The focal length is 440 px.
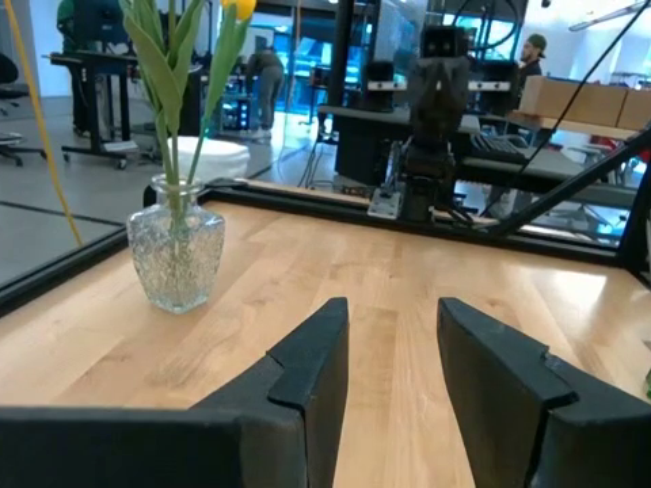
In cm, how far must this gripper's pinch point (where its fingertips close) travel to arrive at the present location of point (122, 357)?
32.7

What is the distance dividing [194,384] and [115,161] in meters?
5.104

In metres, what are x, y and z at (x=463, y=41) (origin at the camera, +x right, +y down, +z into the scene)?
(0.176, -0.259, 0.552)

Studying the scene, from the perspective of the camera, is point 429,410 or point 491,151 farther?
point 491,151

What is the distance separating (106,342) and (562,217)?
0.792 metres

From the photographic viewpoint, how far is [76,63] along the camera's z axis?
4568 mm

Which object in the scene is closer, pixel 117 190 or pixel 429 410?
pixel 429 410

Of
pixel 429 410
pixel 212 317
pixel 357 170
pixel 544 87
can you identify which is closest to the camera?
pixel 429 410

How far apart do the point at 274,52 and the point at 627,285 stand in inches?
194.53

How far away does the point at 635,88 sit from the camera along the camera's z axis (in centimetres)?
218.9

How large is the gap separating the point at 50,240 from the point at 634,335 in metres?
3.078

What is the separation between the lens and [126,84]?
16.095 ft

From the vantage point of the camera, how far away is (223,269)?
54.4 cm

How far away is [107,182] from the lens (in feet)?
13.575

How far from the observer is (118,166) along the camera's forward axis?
4673mm

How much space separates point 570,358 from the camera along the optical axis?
0.428 metres

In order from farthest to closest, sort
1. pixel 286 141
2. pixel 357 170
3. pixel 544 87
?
pixel 286 141, pixel 544 87, pixel 357 170

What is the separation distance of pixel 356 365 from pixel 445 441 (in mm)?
103

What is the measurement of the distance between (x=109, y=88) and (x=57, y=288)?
521.2 cm

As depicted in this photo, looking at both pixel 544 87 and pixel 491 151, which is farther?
pixel 544 87

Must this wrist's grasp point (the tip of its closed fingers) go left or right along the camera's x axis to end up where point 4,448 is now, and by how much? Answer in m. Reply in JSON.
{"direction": "left", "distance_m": 0.043}

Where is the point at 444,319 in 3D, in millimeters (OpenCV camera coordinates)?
(27, 17, 98)

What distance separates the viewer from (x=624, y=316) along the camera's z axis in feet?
1.744

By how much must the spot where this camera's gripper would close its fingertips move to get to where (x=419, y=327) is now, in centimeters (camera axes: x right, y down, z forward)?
(8.3, 6.8, 35.3)

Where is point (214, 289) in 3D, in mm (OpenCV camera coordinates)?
(-122, 51, 496)

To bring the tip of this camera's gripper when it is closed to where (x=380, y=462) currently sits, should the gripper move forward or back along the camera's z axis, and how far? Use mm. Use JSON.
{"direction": "forward", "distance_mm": 182}

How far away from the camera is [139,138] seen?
5337mm
